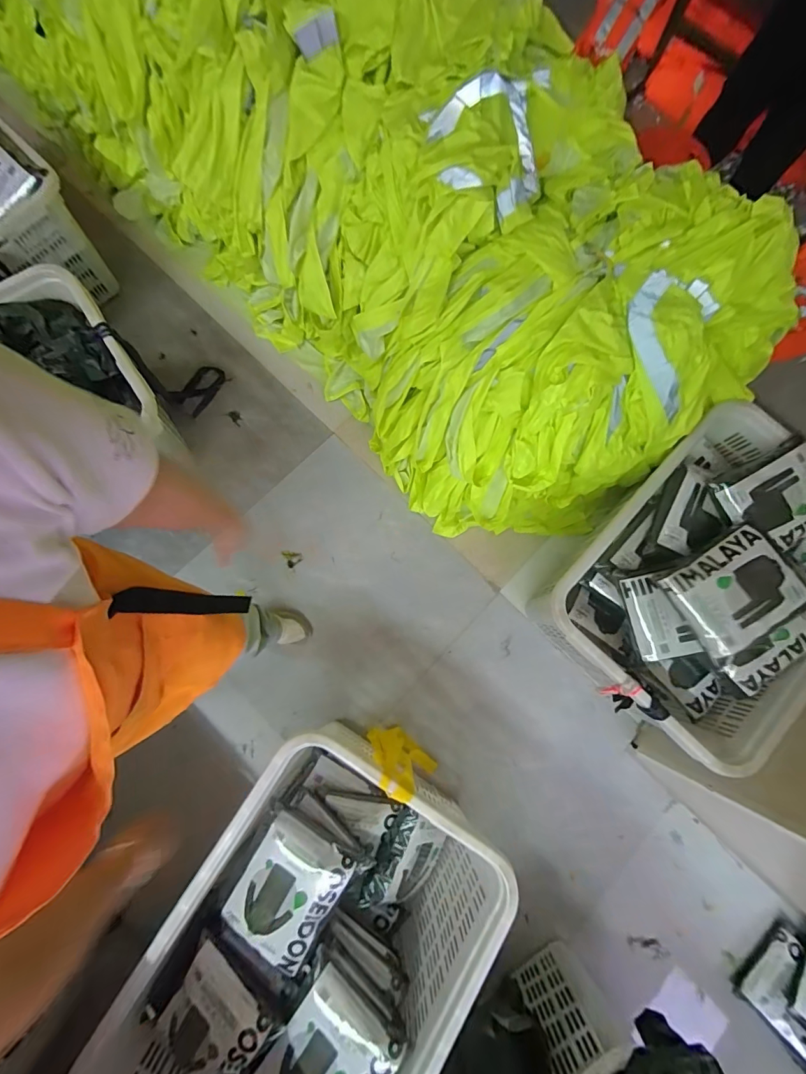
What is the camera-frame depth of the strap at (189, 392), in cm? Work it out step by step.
Edges: (94, 327), (219, 392)
Real size across the view ≈ 43.8 cm
Apparent size = sqrt((219 - 94)^2 + (392 - 327)^2) = 141 px
Focal length ≈ 410 px
Distance = focal length * real size / apparent size = 410 * 43.8 / 141 = 127.4 cm
